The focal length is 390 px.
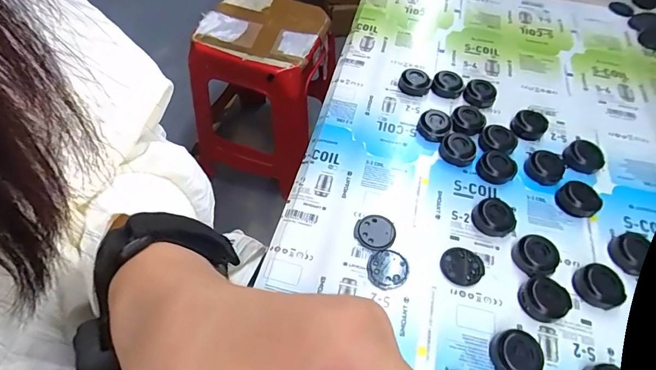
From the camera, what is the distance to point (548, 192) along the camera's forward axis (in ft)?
1.073

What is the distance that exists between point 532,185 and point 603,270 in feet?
0.276

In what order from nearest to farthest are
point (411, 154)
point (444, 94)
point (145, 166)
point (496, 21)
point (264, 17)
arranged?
point (145, 166), point (411, 154), point (444, 94), point (496, 21), point (264, 17)

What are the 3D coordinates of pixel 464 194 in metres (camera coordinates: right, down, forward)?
(0.114, 0.007, 0.325)

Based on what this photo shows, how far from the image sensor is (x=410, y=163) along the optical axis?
0.341 m

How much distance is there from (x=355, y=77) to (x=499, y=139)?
152mm

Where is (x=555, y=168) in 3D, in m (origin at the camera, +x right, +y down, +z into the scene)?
(0.195, -0.014, 0.336)

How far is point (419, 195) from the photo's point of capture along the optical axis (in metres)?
0.323

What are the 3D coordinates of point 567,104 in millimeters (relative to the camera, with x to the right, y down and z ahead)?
(240, -81, 392)

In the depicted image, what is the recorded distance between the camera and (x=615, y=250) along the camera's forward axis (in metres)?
0.297

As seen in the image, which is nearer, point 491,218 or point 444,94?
point 491,218

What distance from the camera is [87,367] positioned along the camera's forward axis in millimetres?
162

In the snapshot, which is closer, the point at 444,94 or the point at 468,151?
the point at 468,151

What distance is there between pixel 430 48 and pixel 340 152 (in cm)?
18.1

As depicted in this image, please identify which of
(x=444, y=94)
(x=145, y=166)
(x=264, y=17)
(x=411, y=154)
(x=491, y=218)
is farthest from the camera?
(x=264, y=17)

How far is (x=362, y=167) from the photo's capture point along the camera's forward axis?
0.336 meters

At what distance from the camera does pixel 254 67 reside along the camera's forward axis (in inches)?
33.86

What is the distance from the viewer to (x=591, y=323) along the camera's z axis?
0.267 m

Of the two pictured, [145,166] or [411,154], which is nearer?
[145,166]

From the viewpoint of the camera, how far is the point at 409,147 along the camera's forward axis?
0.353 metres

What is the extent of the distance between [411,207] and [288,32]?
2.461ft

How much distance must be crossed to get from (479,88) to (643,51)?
230mm

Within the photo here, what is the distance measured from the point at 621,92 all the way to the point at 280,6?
804 millimetres
